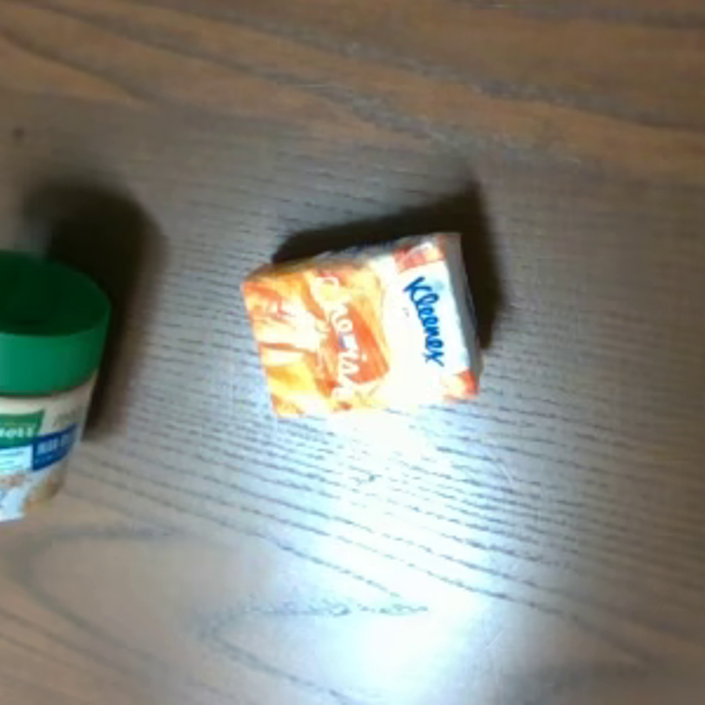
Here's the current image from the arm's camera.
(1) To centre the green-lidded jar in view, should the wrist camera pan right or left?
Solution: left
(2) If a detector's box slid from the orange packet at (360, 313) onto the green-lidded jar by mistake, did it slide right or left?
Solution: left
